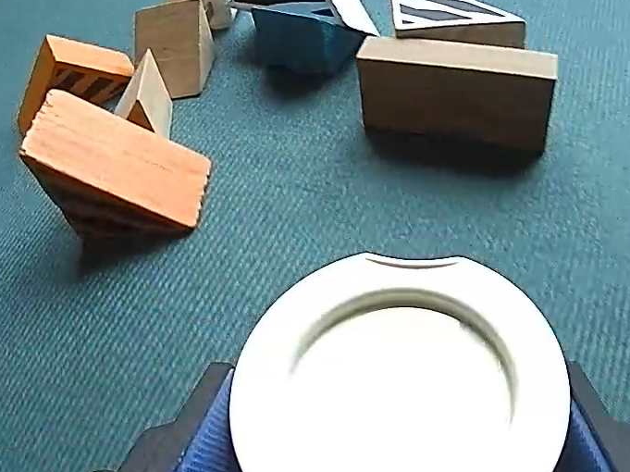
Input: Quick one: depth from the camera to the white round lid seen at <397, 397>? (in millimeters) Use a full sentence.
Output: The depth of the white round lid seen at <397, 397> is 106 millimeters.
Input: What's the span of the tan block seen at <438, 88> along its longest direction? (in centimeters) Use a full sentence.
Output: A ruler laid along the tan block seen at <438, 88> would read about 5.8 centimeters.
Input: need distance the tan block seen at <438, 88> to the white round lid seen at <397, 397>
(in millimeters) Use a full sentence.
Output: The actual distance between the tan block seen at <438, 88> and the white round lid seen at <397, 397> is close to 94 millimeters.
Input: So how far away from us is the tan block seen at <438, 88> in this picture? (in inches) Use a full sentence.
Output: The distance between the lens and the tan block seen at <438, 88> is 6.5 inches.
